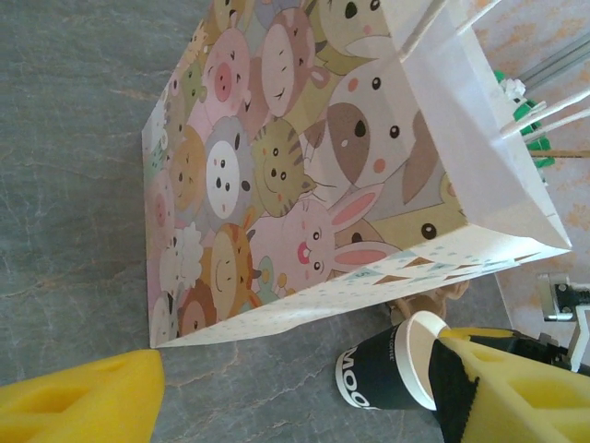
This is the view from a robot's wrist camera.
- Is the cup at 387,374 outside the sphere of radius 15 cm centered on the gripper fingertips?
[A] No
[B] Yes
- B
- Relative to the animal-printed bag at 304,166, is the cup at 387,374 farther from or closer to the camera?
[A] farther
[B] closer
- A
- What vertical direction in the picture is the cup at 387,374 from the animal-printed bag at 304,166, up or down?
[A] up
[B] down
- B
